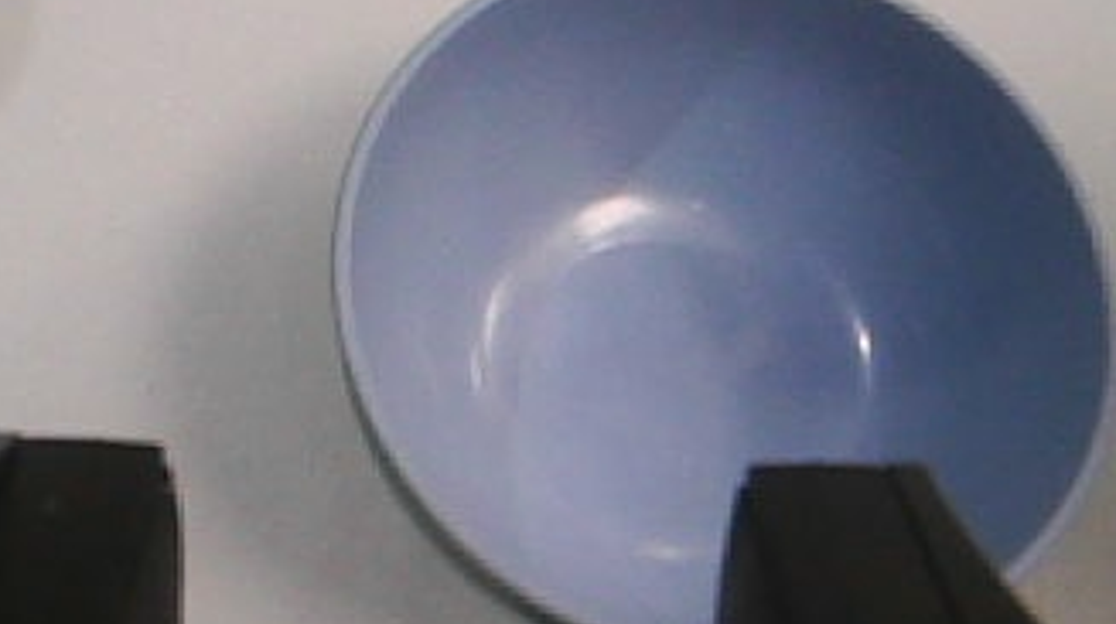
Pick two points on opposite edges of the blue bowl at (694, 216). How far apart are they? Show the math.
Actual span: about 13.4 cm
Edge pixels: (355, 396), (1066, 178)
Span in pixels = sqrt((1066 - 355)^2 + (396 - 178)^2) = 744 px
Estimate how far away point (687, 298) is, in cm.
34.0
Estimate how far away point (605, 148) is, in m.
0.336
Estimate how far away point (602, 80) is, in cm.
32.8
